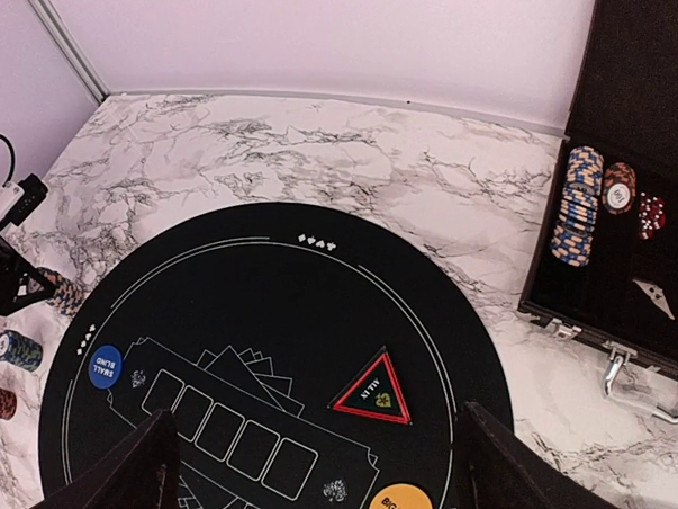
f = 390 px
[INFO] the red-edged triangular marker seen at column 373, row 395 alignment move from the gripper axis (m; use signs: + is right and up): [0.05, -0.16]
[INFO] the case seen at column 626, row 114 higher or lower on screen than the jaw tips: higher
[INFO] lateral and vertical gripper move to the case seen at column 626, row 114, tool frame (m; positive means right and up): [0.32, 0.07]
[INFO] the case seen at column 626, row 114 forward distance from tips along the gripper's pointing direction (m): 0.25
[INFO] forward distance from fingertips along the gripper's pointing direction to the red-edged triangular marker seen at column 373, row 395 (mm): 145
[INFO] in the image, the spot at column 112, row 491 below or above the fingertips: below
